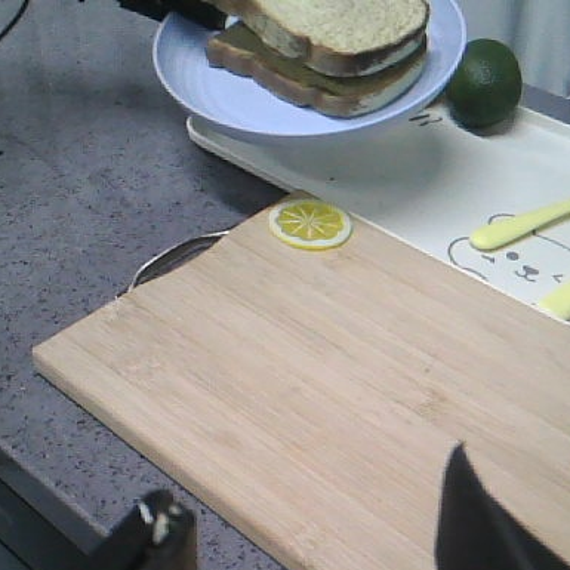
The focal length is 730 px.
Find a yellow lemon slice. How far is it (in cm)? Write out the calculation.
Location: (307, 222)
Edges: (270, 224), (351, 224)
Size in the image = 351 - 270 = 81 px
Physical size: about 5.7 cm
Depth = focal length * physical size / size in the image = 730 * 5.7 / 81 = 51.4 cm
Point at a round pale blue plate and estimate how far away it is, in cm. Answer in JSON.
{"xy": [231, 102], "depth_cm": 51.5}
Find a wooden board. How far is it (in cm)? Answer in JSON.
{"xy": [304, 385], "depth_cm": 39.7}
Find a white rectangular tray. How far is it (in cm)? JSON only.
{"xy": [428, 178], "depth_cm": 59.6}
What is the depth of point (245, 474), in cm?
35.3
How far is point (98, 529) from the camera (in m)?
0.341
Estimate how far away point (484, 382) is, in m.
0.413
